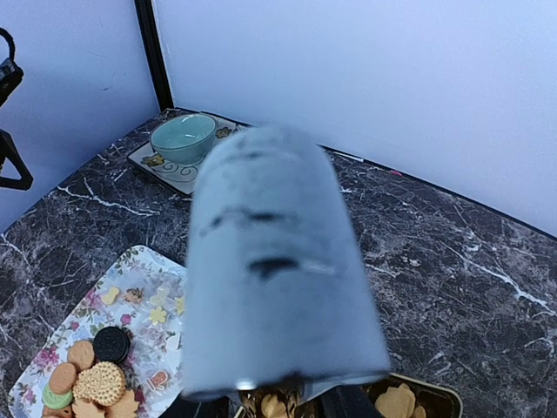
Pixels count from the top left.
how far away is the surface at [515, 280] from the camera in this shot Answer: about 0.315 m
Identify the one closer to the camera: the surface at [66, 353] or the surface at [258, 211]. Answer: the surface at [258, 211]
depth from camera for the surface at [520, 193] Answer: about 0.388 m
